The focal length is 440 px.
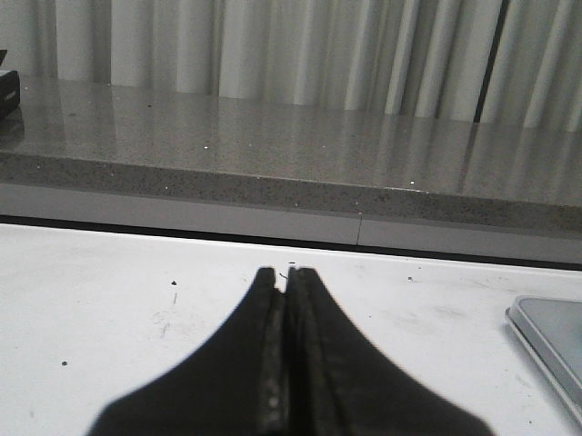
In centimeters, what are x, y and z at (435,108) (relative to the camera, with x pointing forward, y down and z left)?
(105.1, -21.0, -33.7)

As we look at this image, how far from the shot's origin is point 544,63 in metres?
1.029

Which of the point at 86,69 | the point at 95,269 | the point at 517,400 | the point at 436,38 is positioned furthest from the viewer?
the point at 86,69

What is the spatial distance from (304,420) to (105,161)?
549 millimetres

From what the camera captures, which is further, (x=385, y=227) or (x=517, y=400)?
(x=385, y=227)

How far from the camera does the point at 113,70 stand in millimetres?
1055

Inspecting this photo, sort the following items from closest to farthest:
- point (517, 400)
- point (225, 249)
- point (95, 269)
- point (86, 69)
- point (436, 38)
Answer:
point (517, 400) < point (95, 269) < point (225, 249) < point (436, 38) < point (86, 69)

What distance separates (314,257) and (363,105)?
574mm

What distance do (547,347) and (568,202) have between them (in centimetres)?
27.4

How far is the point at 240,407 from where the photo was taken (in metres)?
0.057

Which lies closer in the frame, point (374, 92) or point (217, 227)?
point (217, 227)

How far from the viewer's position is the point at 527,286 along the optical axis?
22.05 inches

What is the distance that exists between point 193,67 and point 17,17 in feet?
1.317

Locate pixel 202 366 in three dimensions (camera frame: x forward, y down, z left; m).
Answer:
(0.069, 0.026, 0.014)

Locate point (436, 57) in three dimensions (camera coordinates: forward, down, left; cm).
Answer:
(100.2, -31.3, -32.4)

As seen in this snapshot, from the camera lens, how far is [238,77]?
1072 millimetres

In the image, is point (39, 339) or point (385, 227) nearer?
point (39, 339)

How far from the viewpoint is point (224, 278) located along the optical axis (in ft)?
1.662

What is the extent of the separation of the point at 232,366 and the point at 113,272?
47.2 cm

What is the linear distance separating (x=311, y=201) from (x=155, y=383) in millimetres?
518

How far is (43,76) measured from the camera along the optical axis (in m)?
1.101

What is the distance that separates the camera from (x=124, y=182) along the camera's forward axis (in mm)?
571

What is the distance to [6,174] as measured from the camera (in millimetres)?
566
